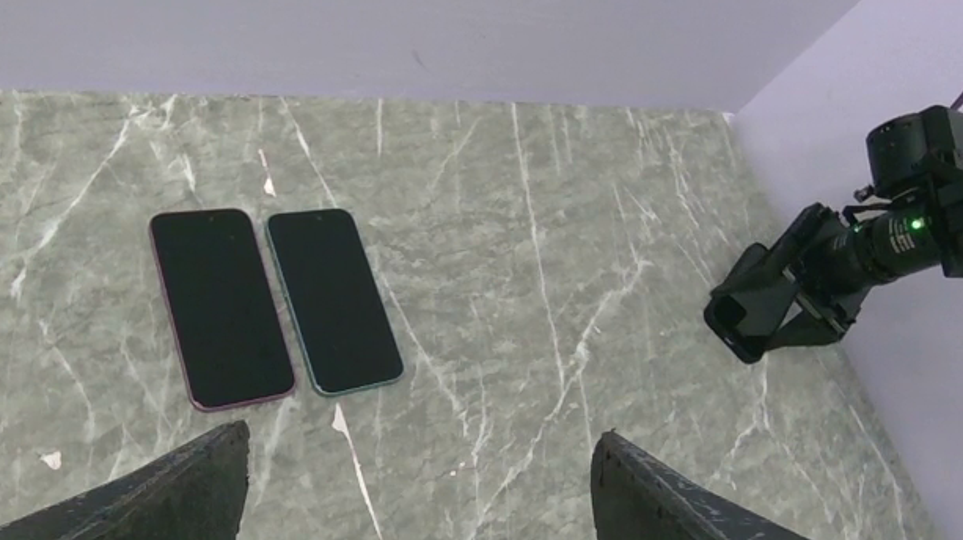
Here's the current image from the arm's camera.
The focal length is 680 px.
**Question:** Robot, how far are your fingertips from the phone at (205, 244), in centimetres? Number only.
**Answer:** 38.0

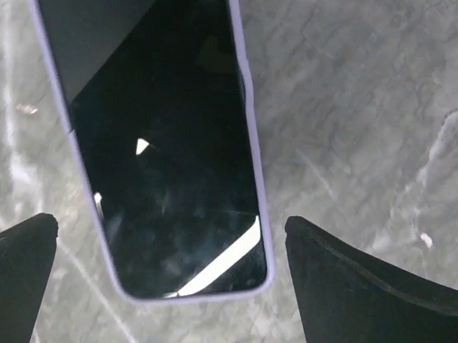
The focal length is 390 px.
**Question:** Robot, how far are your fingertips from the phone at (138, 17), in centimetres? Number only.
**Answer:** 7.6

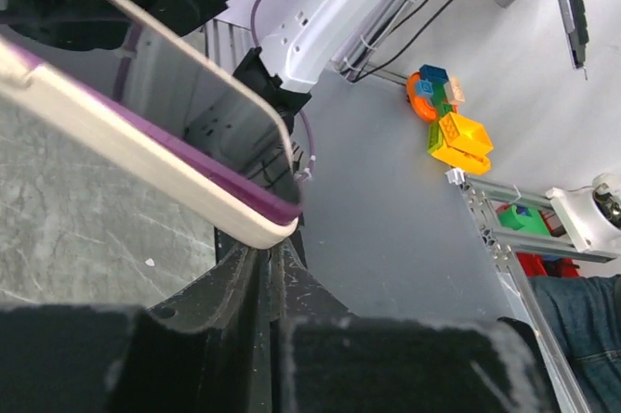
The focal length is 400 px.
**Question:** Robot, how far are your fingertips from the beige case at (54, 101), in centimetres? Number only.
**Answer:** 8.7

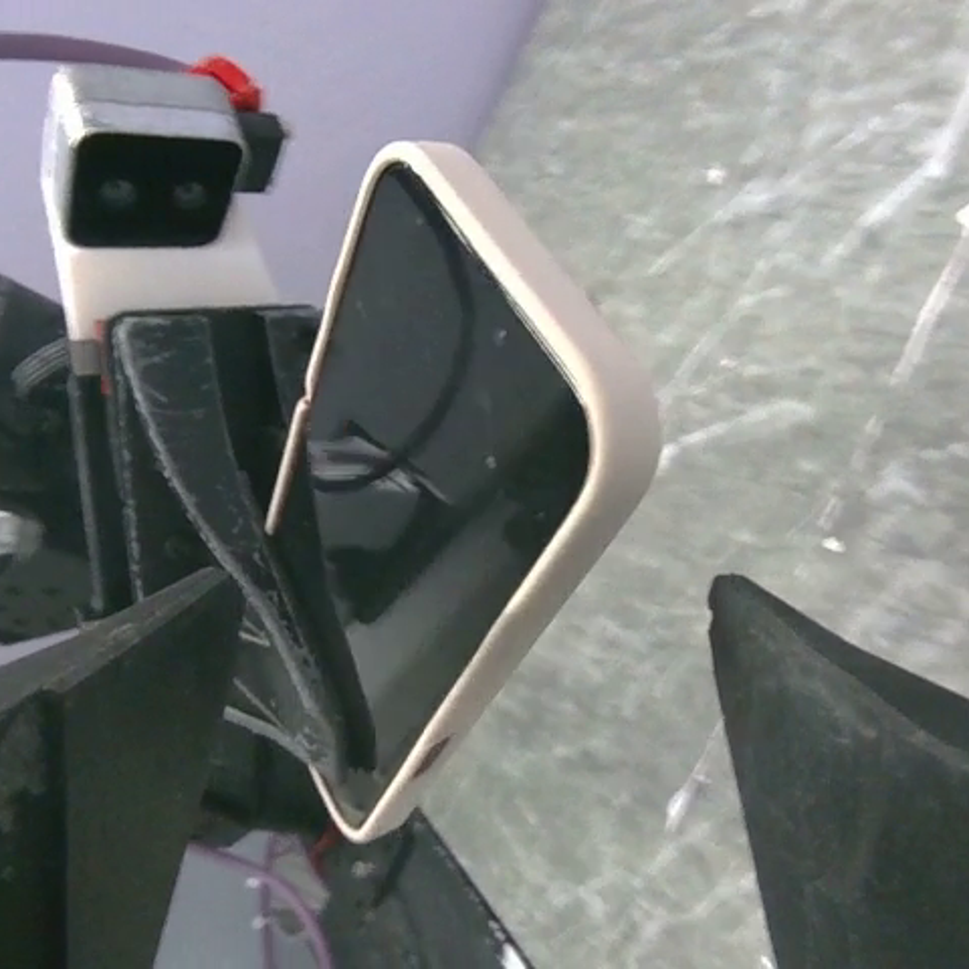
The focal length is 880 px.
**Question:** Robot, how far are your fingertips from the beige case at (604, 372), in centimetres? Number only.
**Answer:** 5.0

